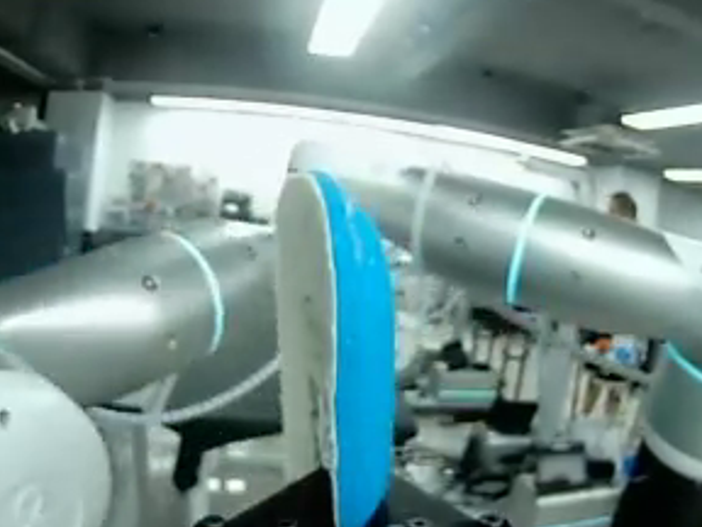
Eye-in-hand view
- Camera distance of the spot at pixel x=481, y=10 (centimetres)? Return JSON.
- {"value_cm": 314}
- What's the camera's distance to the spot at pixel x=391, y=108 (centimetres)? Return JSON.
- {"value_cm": 520}
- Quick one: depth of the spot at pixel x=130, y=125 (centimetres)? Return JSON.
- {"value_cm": 528}
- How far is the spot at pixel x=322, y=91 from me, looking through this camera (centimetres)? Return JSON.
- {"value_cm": 515}
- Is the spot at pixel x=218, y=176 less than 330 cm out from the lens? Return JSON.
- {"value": false}
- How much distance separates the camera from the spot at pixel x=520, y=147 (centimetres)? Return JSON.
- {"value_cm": 537}
